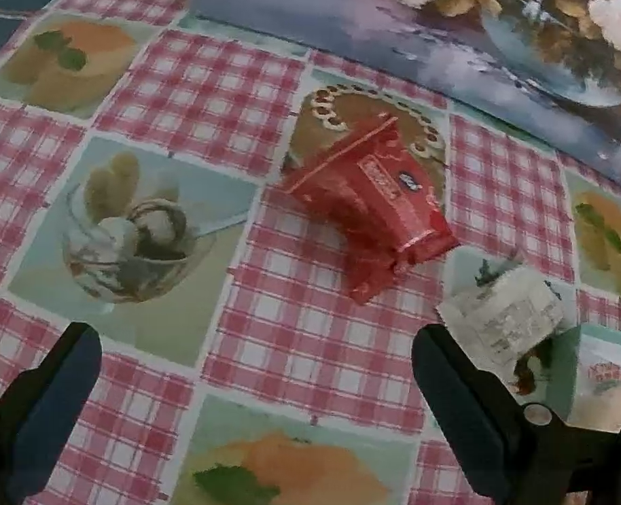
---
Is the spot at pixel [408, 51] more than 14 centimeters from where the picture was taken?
yes
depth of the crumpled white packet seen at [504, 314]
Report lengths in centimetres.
22.9
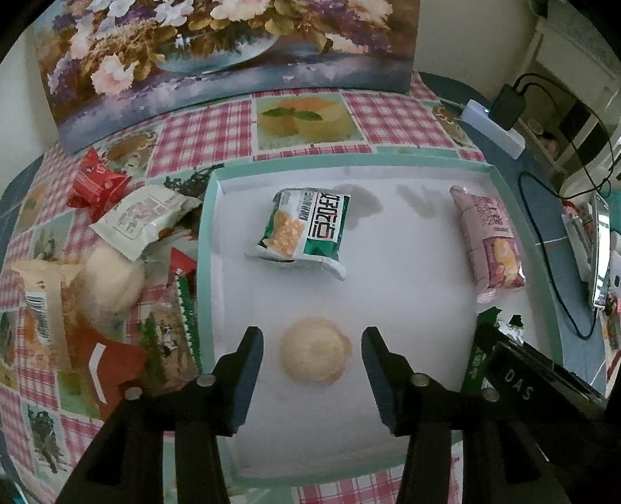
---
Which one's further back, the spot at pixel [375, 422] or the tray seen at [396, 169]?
tray seen at [396, 169]
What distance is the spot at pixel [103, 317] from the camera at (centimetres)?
16.1
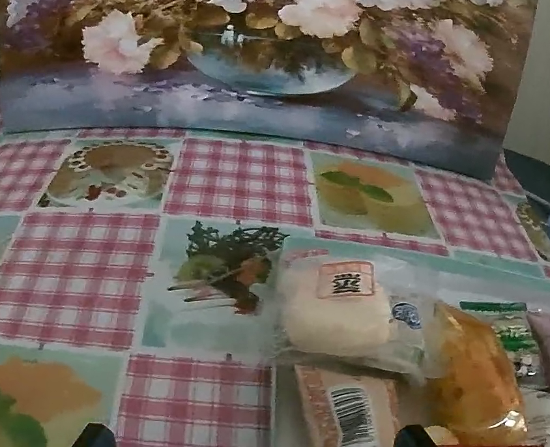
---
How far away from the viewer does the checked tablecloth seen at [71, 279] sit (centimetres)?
25.8
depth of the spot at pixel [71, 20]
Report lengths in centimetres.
35.2
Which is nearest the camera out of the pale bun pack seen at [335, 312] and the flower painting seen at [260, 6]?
pale bun pack
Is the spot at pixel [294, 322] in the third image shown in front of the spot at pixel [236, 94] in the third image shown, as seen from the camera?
yes
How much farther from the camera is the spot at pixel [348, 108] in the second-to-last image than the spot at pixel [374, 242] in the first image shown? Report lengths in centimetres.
6.1
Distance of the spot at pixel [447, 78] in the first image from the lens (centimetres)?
31.5
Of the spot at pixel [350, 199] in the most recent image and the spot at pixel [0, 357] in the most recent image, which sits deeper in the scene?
spot at pixel [350, 199] in the most recent image
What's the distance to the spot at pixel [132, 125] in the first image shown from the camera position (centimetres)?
24.5
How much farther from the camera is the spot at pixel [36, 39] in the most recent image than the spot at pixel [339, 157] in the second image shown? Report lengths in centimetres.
15.2
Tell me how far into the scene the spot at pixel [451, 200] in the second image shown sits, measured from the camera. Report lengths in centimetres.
21.9
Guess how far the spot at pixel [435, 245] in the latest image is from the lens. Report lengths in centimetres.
33.9
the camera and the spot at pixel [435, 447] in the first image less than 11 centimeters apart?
no
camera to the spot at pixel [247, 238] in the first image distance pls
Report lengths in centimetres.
23.3
